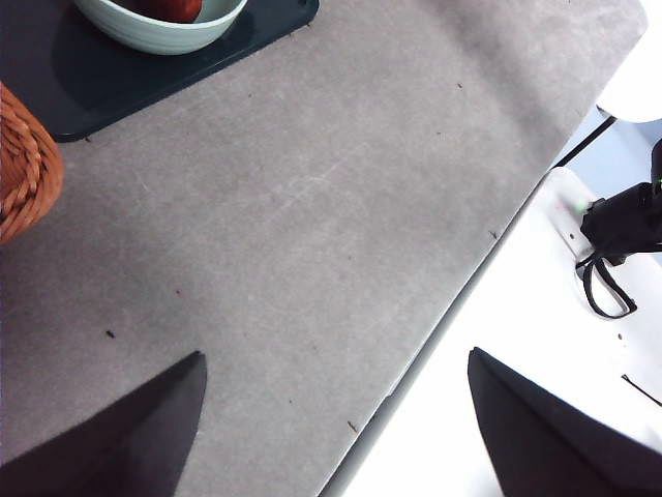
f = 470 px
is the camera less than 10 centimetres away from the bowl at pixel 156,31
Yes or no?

No.

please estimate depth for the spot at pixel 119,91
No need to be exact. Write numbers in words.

Thirty-one centimetres.

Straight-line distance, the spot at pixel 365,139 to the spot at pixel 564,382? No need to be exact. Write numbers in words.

Twenty-seven centimetres.

